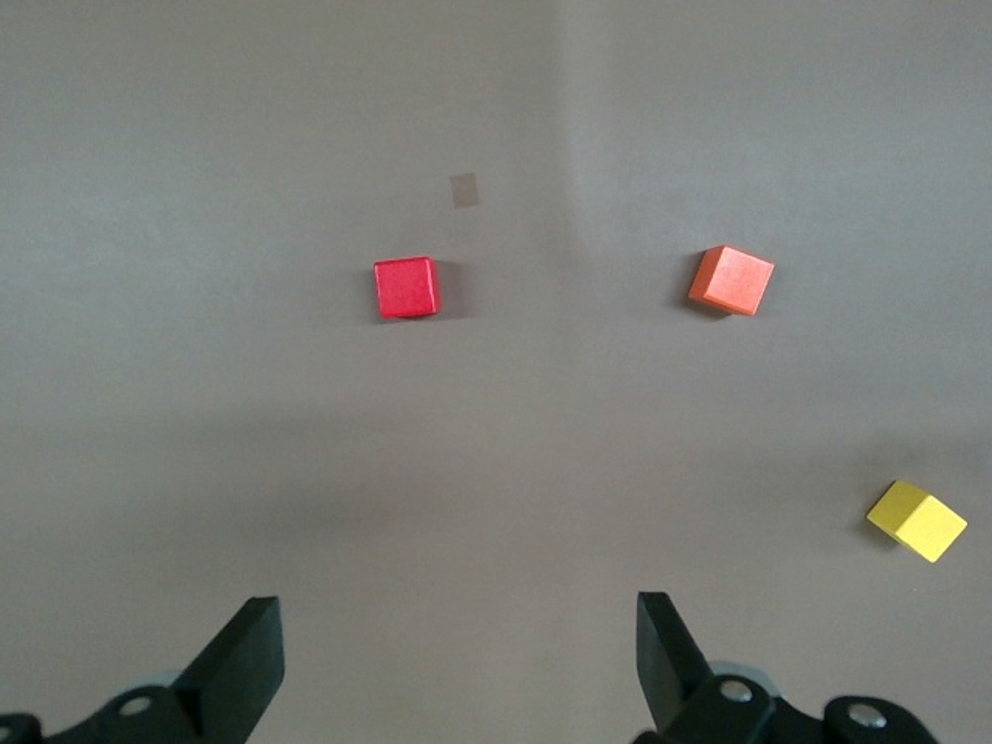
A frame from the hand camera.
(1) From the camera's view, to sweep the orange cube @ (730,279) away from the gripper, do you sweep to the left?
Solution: no
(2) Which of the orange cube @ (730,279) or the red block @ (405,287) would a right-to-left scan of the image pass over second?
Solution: the red block
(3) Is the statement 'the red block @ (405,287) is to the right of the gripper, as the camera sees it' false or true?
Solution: false
